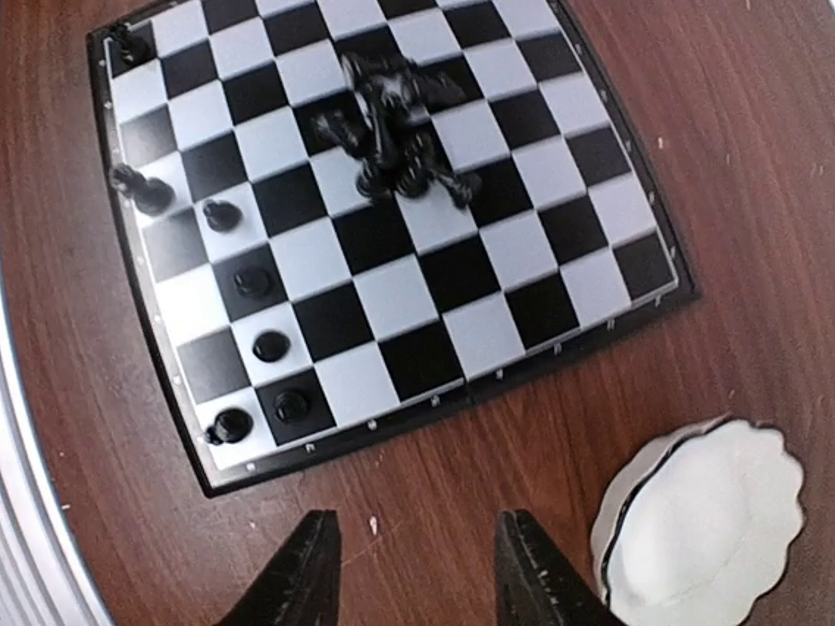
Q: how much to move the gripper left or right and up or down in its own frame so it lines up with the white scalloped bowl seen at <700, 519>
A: right 6.8 inches, down 5.7 inches
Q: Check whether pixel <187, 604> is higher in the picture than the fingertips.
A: no
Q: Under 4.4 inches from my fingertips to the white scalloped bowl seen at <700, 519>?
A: no
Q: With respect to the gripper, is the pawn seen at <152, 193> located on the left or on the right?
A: left
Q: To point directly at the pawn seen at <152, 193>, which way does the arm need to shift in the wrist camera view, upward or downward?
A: up
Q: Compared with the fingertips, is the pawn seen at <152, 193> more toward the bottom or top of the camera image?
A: top
